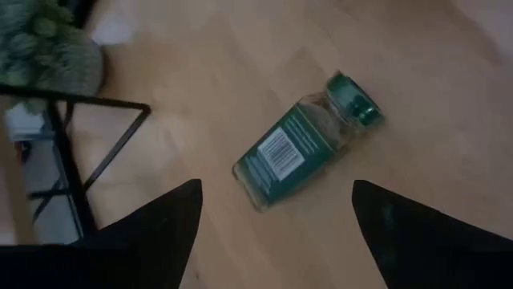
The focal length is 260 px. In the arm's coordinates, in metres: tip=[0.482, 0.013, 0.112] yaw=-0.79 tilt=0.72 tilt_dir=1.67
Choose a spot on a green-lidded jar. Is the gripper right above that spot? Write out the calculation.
Green-lidded jar: at (298, 148)
Spot straight below the gripper: (347, 181)
Error right in the picture ≈ -0.017 m
Error up in the picture ≈ 0.023 m
Picture right, in the arm's axes = (cos(yaw), sin(yaw)) = (cos(-0.79), sin(-0.79)) = (0.704, -0.710)
Picture up, in the arm's axes = (-sin(yaw), cos(yaw)) = (0.710, 0.704)
Move = error right × picture right + error up × picture up = -0.017 × (0.704, -0.710) + 0.023 × (0.710, 0.704) = (0.004, 0.028) m
New position = tip + move = (0.482, 0.013) + (0.004, 0.028) = (0.486, 0.041) m
Distance to move = √(0.004² + 0.028²) = 0.028 m
Lined up (within 0.02 m)? 0.028 ≥ 0.02, so no
